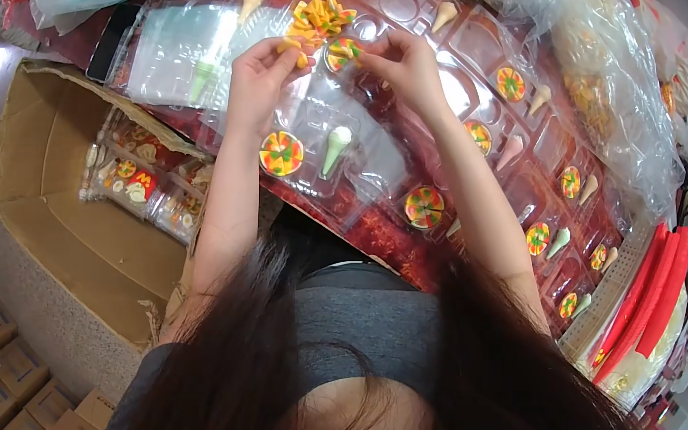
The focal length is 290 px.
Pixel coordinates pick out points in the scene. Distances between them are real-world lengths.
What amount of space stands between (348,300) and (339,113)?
0.252 m

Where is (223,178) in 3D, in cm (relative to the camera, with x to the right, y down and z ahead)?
(-13.1, -4.1, 30.0)

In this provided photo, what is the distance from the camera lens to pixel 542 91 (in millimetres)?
370

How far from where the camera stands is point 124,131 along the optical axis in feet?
1.982

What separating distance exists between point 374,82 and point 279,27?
0.505 feet

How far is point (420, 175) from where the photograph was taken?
40.3 centimetres

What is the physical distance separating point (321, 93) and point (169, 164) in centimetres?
51.5

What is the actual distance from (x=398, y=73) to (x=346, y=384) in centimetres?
28.7

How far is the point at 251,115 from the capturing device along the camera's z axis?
0.913 ft

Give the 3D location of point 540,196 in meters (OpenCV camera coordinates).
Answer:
(0.338, -0.033, 0.418)

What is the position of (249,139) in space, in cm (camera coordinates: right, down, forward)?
(-9.8, -8.1, 29.2)

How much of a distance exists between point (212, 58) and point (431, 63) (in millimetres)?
290

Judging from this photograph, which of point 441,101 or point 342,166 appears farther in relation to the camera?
point 342,166

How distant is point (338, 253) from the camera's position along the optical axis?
452 mm

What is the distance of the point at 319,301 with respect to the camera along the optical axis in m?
0.246

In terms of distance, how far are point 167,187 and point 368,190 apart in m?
0.567

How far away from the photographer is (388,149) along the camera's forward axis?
0.393m

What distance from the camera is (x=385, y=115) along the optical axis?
387mm

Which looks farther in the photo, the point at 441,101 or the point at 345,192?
the point at 345,192

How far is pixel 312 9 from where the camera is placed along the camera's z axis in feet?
1.077
